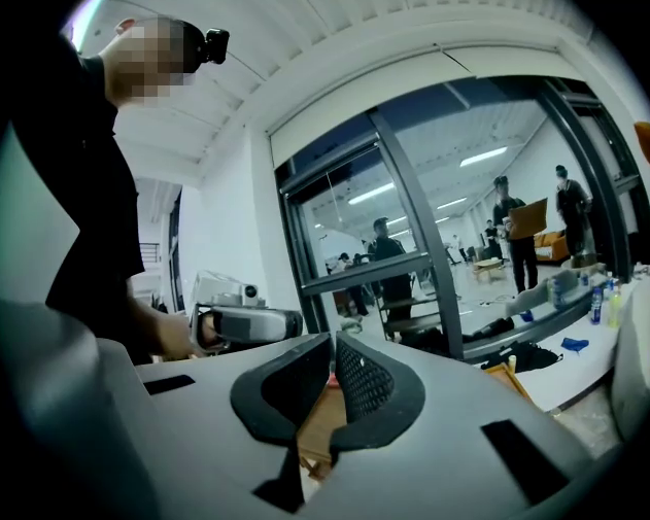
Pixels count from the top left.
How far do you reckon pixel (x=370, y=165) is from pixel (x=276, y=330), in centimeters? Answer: approx 115.0 centimeters
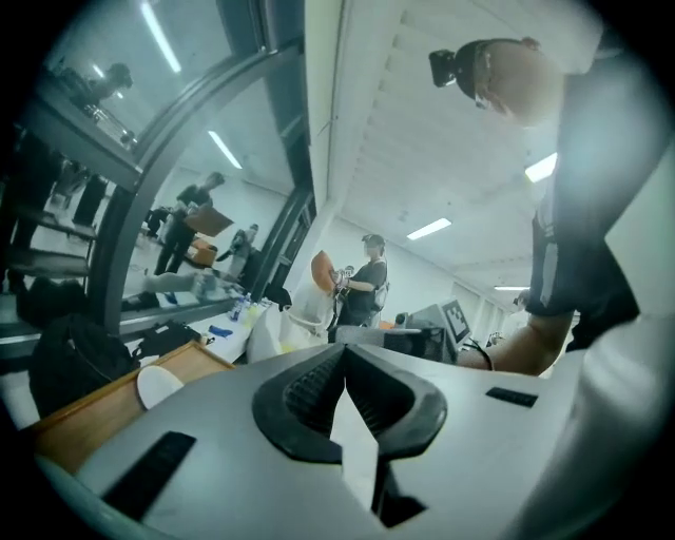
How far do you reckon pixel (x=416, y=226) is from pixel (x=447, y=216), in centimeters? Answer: approx 80.2 centimeters
